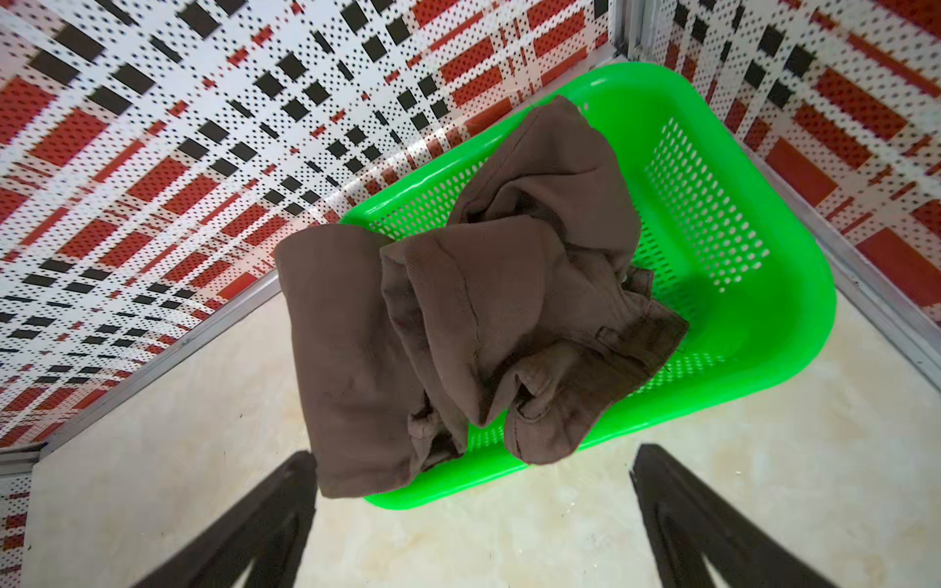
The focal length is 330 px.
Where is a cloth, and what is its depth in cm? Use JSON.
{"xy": [491, 317], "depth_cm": 21.4}
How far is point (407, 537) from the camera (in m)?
0.336
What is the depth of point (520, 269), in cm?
22.6
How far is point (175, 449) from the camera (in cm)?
48.1
